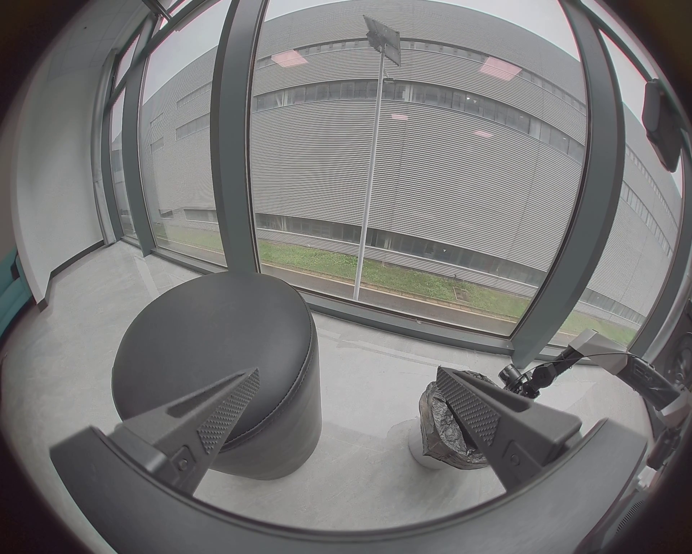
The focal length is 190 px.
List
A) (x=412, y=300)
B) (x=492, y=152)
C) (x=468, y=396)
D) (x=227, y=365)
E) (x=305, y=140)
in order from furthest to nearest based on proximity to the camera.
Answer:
(x=412, y=300)
(x=305, y=140)
(x=492, y=152)
(x=227, y=365)
(x=468, y=396)

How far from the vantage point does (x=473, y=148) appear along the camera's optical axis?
366mm

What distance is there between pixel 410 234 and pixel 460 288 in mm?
250

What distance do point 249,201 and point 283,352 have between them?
0.65 m

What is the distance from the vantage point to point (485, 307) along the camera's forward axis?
1.843 ft

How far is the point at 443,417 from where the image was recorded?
23.4 cm

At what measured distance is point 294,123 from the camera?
458 millimetres

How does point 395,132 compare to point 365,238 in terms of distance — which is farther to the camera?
point 365,238

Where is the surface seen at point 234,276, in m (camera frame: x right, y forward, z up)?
(-0.162, 0.248, 0.000)

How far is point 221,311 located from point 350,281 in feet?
1.68

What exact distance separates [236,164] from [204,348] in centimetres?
62.2

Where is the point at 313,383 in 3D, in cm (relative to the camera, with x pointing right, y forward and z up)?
(-3.5, 18.5, -11.6)

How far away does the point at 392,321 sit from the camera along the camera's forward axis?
632mm

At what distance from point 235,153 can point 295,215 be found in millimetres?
296

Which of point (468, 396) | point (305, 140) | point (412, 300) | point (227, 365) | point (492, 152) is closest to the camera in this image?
point (468, 396)

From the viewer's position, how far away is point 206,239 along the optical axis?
2.512ft

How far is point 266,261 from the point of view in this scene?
75.0cm

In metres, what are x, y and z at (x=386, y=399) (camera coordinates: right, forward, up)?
(0.107, 0.438, -0.325)

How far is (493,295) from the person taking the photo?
1.750ft

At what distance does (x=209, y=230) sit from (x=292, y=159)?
0.52m

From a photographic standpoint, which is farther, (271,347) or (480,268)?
(480,268)

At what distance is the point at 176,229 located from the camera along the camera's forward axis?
81.3 cm

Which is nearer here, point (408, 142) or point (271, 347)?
point (271, 347)
